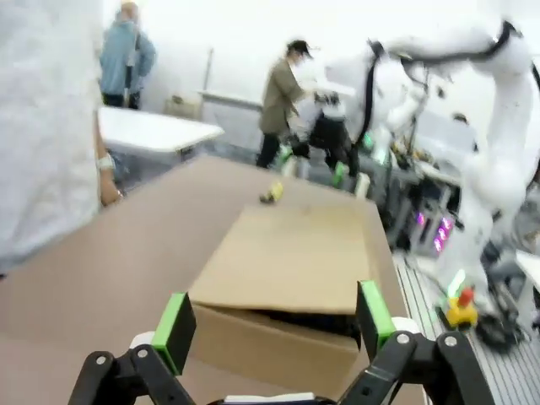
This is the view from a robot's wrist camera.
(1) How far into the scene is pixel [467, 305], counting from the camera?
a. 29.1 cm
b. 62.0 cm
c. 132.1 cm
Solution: b
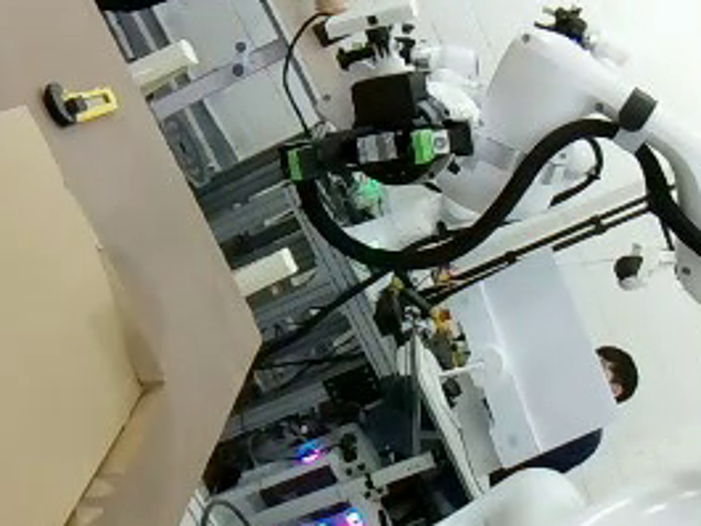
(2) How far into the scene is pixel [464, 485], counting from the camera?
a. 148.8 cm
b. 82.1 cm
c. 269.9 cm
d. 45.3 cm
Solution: c
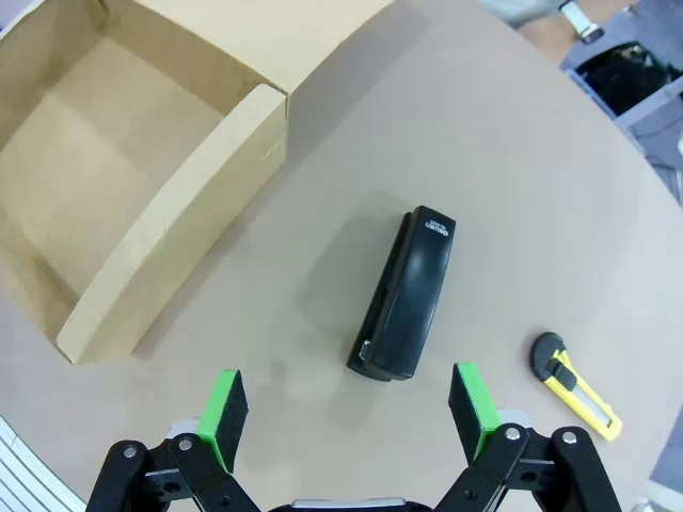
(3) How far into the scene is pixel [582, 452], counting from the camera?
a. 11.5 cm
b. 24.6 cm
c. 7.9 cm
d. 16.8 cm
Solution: c
